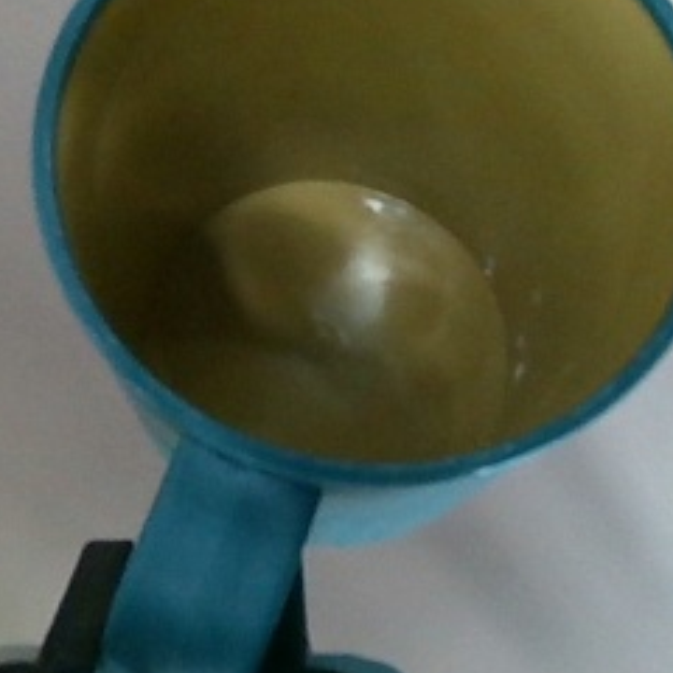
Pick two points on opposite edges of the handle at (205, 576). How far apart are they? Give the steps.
Actual size ≈ 1.8 cm
Endpoints: (134, 547), (282, 608)
Size in pixels = √((282 − 134)² + (608 − 547)²) = 160 px
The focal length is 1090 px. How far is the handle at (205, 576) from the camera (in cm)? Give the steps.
Distance from the camera = focal length × actual size / size in pixels = 1090 × 1.8 / 160 = 12.3 cm
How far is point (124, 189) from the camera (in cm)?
15.9
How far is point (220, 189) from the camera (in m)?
0.195
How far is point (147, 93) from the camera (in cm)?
15.0
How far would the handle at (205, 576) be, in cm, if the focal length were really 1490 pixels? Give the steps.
Distance from the camera = focal length × actual size / size in pixels = 1490 × 1.8 / 160 = 16.8 cm
